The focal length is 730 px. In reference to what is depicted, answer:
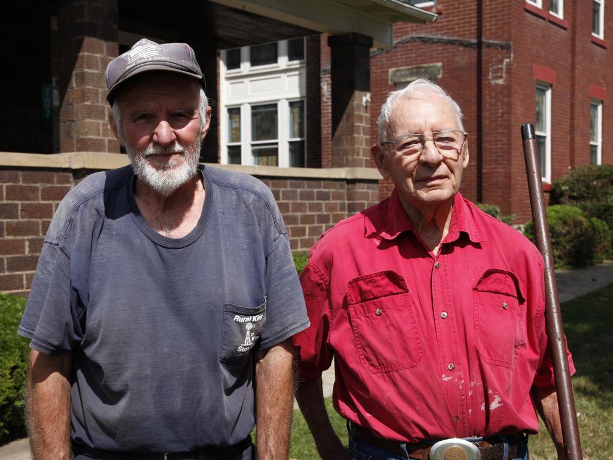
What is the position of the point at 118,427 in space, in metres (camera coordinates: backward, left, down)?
(-2.16, 0.56, 0.59)

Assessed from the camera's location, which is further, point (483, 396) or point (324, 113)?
point (324, 113)

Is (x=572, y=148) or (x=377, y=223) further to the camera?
(x=572, y=148)

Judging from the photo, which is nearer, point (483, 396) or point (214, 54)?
point (483, 396)

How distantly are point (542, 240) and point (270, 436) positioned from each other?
118cm

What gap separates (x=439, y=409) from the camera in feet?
7.73

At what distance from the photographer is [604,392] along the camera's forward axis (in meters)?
6.29

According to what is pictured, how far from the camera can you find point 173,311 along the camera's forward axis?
2199 millimetres

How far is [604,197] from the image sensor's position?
16.7 m

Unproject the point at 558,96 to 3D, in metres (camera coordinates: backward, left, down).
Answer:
(-17.12, -5.95, -3.14)

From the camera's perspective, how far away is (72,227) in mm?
2236

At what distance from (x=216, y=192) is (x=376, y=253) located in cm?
61

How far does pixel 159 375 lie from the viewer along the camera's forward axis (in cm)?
218

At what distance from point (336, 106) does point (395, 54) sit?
21.4 feet

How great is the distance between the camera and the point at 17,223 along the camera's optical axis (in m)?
6.86

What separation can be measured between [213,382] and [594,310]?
28.6 ft

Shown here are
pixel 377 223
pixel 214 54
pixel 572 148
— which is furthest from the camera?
pixel 572 148

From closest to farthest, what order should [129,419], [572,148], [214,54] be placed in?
[129,419] → [214,54] → [572,148]

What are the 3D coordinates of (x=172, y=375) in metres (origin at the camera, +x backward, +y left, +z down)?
(-2.19, 0.41, 0.44)

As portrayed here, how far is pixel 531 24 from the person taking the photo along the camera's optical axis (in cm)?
1580

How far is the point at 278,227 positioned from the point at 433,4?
48.1ft

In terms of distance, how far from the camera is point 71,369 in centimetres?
225

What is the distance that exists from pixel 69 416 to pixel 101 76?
5802 millimetres
